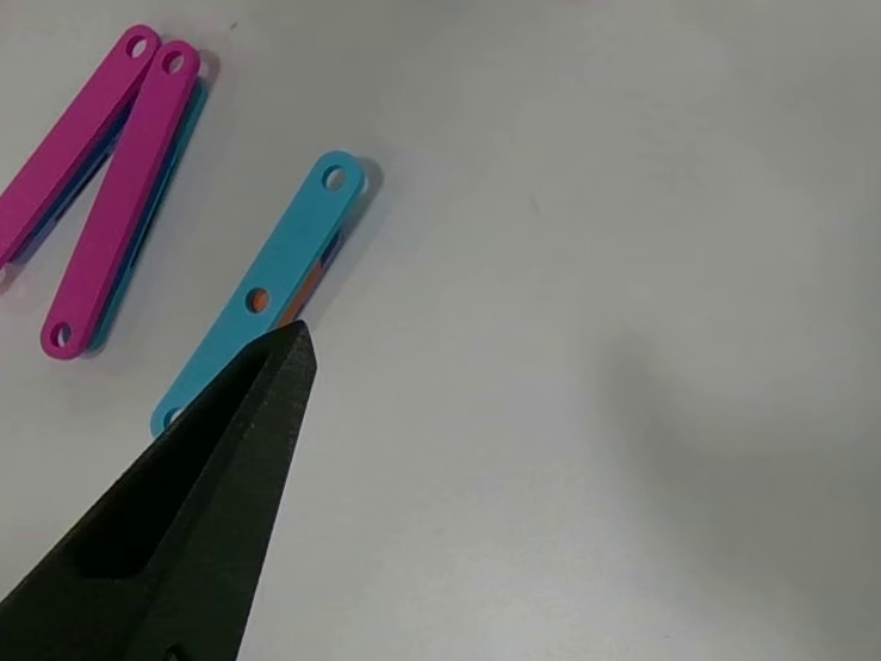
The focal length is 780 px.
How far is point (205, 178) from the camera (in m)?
0.30
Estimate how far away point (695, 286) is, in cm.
24.3
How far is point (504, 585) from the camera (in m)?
0.24
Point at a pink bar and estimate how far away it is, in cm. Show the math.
Pixel: (81, 300)
Endpoints: (57, 357), (185, 43)
Size in pixels = √((185 − 57)² + (357 − 43)²) = 339 px
Physical size ≈ 12.8 cm
Distance = focal length × physical size / size in pixels = 780 × 12.8 / 339 = 29.5 cm
